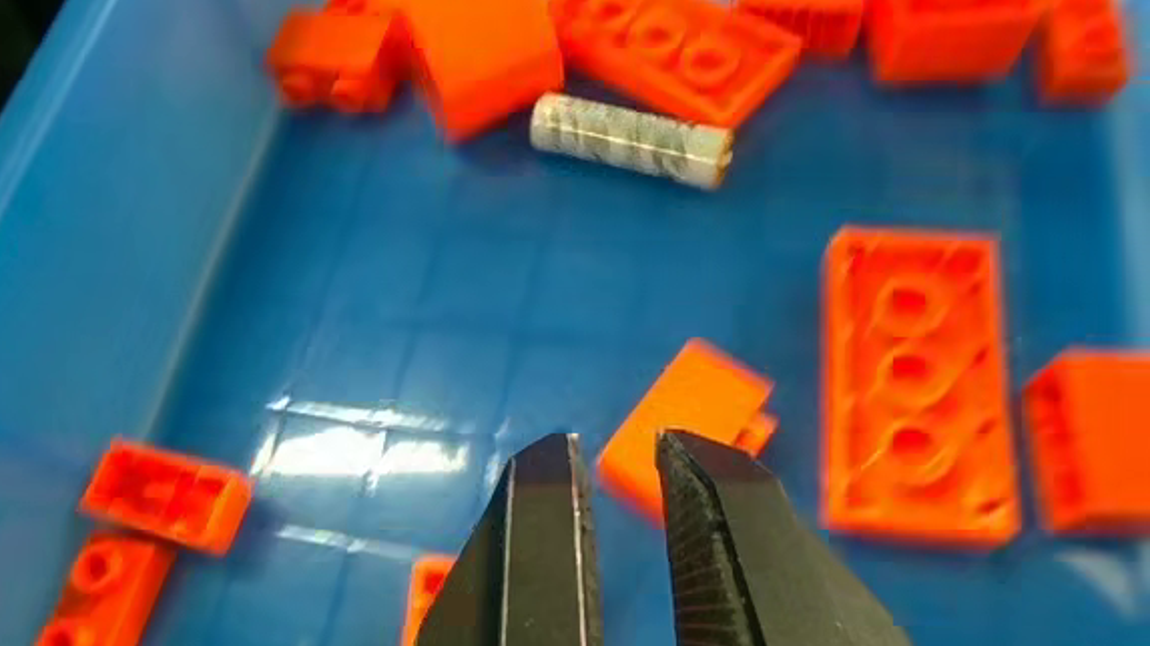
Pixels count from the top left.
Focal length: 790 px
Operator: The batteries at (627, 137) less wide than 3 centimetres? Reply YES or NO.
Robot: YES
Operator: how long is the batteries at (627, 137)
[cm]
Robot: 5.2 centimetres or so.
Operator: depth of the batteries at (627, 137)
[cm]
Robot: Its depth is about 19.9 centimetres.
